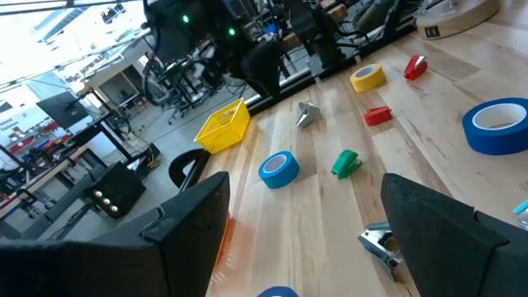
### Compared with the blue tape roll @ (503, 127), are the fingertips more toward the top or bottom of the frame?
bottom

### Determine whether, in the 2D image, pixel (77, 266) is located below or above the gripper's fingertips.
below

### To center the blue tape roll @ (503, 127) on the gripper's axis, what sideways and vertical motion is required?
0.204 m right and 0.025 m down

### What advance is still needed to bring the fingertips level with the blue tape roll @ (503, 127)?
~0.165 m

